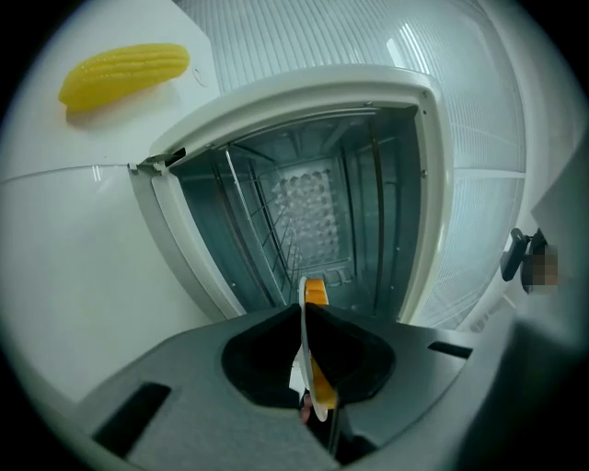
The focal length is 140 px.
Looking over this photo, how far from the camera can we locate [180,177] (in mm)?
102

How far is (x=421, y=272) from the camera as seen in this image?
0.12m

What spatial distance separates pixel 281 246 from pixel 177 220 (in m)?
0.28

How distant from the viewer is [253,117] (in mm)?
77

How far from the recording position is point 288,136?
0.404 ft

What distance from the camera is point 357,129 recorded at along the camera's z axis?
0.12 m

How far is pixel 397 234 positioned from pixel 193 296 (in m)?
0.25

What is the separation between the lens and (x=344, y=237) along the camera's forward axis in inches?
14.55

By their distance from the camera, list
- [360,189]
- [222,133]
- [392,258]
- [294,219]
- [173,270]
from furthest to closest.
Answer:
1. [294,219]
2. [360,189]
3. [392,258]
4. [173,270]
5. [222,133]

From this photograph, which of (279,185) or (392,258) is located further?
(279,185)

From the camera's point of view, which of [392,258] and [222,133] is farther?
[392,258]

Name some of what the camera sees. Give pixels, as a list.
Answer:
- yellow corn cob (124,73)
- wire rack (275,235)
- plate (316,292)

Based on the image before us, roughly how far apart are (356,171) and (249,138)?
221 mm

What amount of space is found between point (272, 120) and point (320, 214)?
0.28 meters

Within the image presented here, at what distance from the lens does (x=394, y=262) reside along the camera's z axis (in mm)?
167

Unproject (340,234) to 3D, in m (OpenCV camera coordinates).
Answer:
(0.115, -0.001, 0.367)

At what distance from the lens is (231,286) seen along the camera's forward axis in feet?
0.50

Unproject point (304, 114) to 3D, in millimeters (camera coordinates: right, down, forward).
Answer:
(5, -89, 83)
